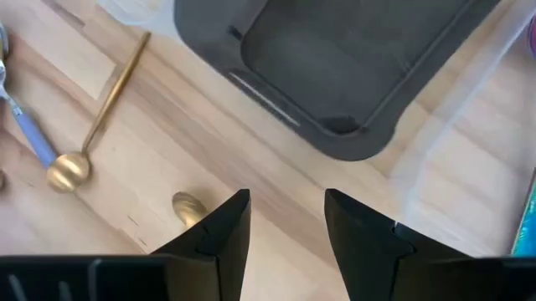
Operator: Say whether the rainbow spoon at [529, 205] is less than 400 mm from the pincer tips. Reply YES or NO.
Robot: YES
